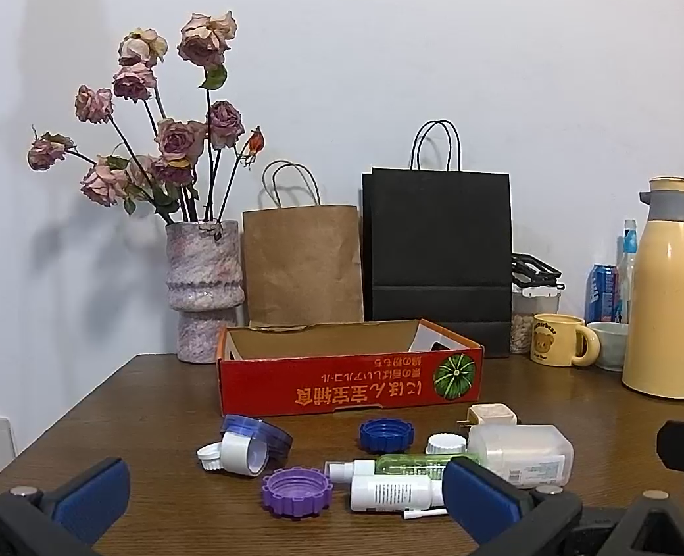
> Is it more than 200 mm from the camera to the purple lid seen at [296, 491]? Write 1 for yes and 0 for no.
1
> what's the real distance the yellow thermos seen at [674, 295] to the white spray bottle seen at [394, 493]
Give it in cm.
50.8
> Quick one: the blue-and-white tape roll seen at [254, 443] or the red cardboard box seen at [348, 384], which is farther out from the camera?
red cardboard box
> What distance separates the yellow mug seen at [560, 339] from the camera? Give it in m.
0.769
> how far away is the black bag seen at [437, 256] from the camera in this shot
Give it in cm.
82.7
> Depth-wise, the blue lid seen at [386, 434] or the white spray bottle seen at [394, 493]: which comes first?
white spray bottle
